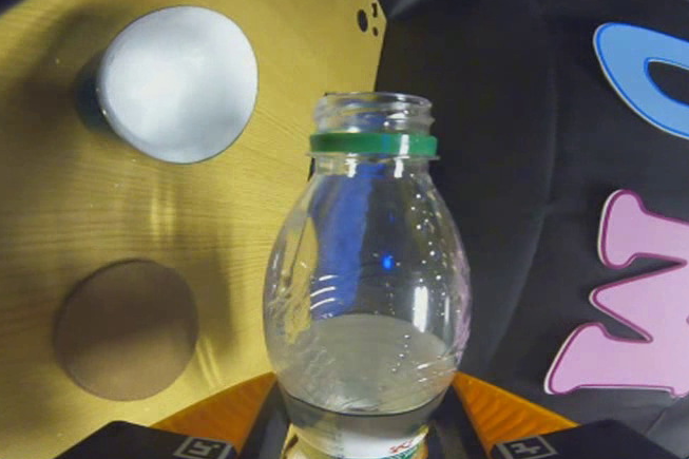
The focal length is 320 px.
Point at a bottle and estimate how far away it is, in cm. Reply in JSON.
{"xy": [367, 265], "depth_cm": 8.8}
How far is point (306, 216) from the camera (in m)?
0.092
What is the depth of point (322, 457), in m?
0.118
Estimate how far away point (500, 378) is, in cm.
43.6
